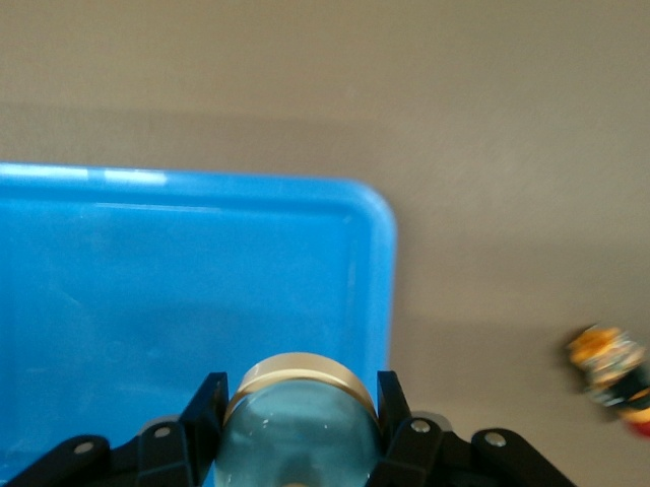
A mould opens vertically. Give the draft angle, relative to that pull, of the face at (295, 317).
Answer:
approx. 90 deg
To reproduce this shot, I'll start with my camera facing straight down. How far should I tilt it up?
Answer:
approx. 7 deg
